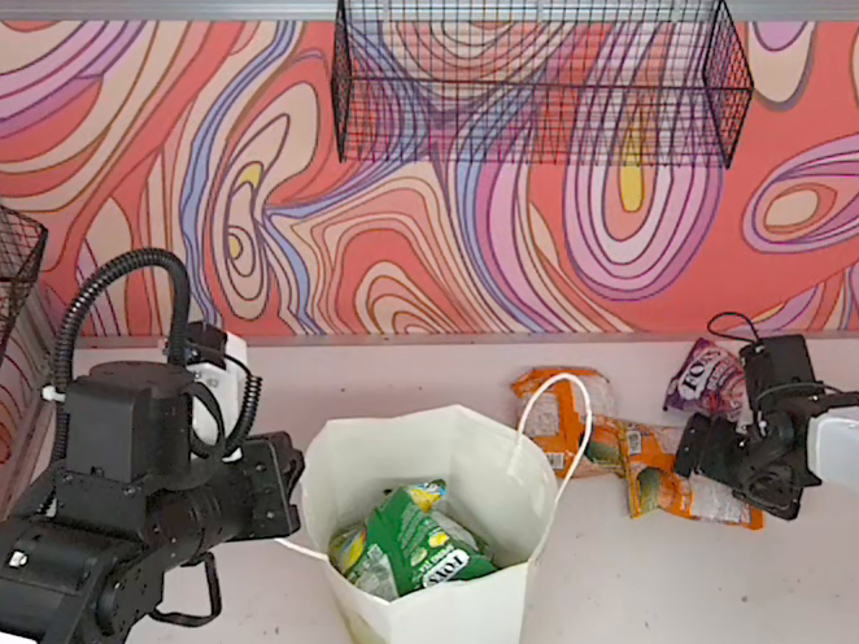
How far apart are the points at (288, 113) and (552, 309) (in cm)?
42.0
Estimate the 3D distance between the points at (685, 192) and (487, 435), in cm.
47.6
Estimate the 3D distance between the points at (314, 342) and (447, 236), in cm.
23.8
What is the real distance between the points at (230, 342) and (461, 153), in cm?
53.9
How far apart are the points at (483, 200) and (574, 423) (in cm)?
28.9
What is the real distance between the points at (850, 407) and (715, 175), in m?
0.434
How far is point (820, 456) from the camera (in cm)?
77.2
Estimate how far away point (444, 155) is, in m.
1.086
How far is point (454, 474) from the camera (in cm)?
89.9
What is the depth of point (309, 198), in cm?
112.2
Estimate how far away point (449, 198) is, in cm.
112.6
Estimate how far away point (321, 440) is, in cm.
78.7
